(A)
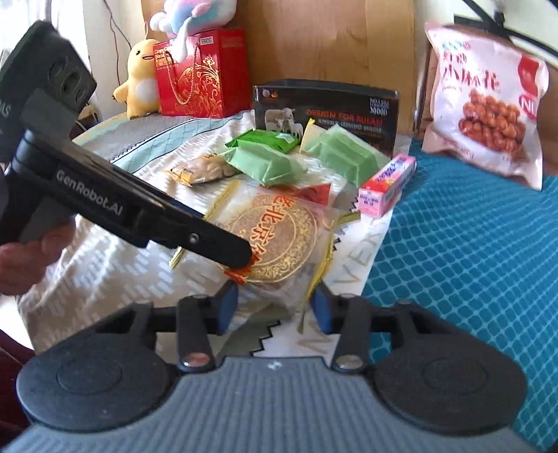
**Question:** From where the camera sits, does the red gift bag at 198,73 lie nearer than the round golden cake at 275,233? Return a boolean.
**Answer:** False

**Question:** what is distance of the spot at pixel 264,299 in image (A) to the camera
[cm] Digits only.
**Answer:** 15.5

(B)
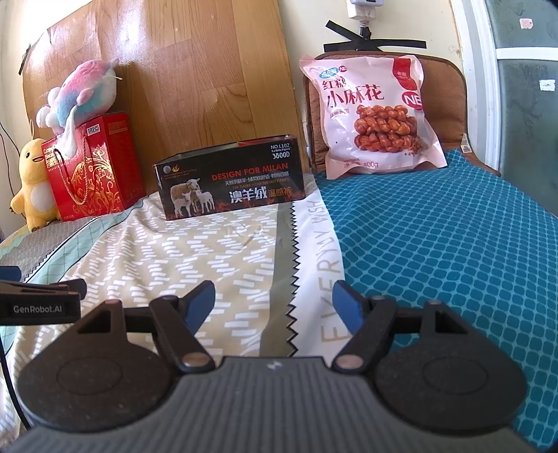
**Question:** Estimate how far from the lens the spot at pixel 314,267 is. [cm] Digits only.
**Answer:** 19.3

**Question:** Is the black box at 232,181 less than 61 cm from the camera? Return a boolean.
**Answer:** True

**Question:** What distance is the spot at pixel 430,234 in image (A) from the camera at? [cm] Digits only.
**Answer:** 19.2

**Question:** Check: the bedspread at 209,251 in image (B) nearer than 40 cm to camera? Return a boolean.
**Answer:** True

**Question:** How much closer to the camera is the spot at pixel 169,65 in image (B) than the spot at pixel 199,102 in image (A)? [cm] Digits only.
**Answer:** 9.0

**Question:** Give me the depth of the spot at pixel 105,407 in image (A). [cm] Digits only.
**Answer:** 3.3

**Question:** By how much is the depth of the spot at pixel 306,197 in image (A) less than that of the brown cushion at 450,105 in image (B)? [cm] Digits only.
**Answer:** 20.9

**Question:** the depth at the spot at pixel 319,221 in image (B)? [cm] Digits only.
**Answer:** 28.1

